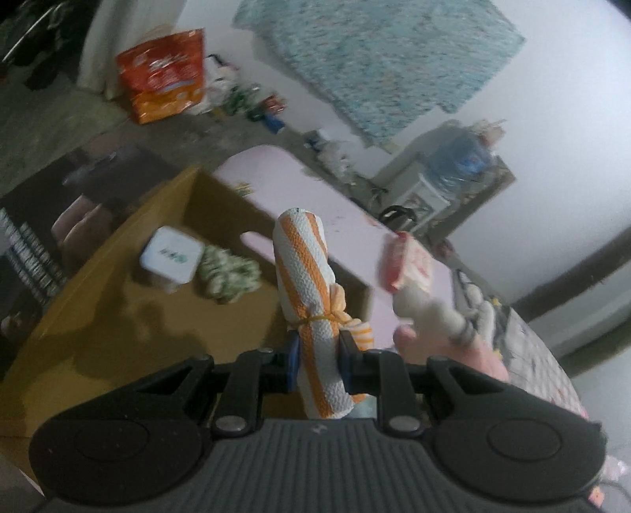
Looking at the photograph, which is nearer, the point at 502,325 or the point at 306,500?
the point at 306,500

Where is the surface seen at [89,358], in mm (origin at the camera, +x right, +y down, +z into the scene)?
(-249, 97, 240)

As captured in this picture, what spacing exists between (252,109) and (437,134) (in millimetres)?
1113

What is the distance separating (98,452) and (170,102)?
1.459 metres

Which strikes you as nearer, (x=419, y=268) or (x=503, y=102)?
(x=419, y=268)

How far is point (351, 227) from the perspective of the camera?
66.8 cm

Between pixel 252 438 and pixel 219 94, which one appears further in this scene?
pixel 219 94

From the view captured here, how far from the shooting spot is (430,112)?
1469 mm

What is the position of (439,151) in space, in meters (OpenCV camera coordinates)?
(0.715, -0.692, 1.532)

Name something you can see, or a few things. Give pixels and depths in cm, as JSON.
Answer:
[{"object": "rolled orange-and-white striped towel", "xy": [305, 283], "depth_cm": 14.1}, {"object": "white tissue pack", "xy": [172, 259], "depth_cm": 30.3}, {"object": "cardboard box", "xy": [98, 315], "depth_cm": 25.4}, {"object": "pink mat", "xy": [300, 197], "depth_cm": 61.8}, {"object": "green-and-white crumpled cloth", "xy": [227, 274], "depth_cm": 36.8}, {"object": "orange bag", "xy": [165, 73], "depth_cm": 95.5}]

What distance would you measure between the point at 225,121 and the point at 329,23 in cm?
79.6

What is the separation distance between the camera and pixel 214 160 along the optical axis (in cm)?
121.0

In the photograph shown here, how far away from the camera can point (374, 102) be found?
1485 mm

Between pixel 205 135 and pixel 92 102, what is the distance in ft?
2.052

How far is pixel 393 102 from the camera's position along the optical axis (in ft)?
4.790

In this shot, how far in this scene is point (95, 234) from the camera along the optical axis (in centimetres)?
35.6

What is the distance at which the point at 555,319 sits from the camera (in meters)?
2.279

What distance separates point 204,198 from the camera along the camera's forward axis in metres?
0.357
